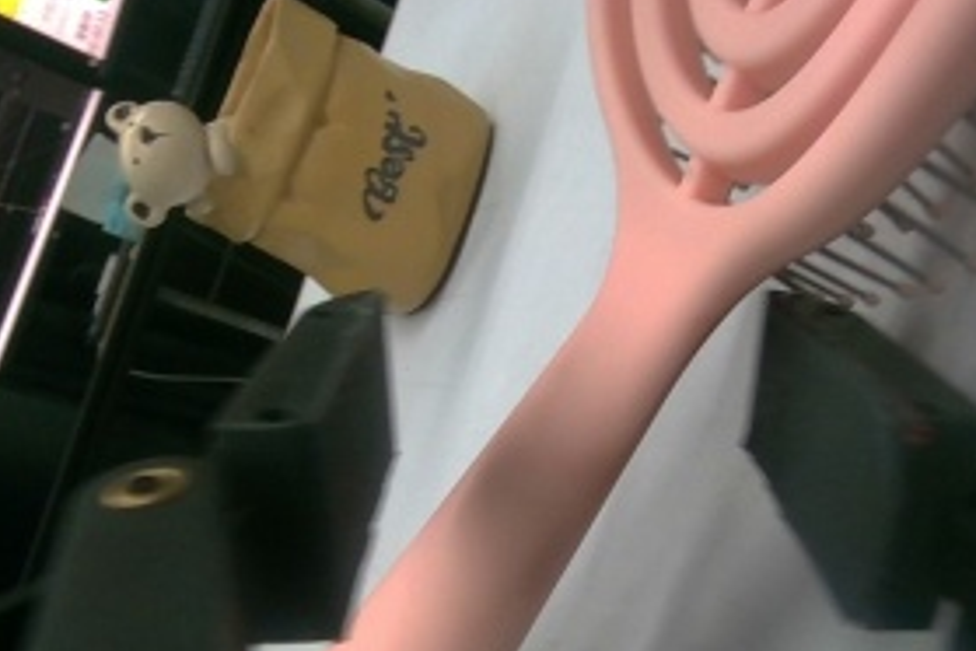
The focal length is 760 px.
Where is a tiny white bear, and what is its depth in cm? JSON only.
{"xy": [176, 155], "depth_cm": 20.6}
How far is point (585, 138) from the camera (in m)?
0.21
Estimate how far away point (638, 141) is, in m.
0.10
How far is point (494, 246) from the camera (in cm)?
23.4
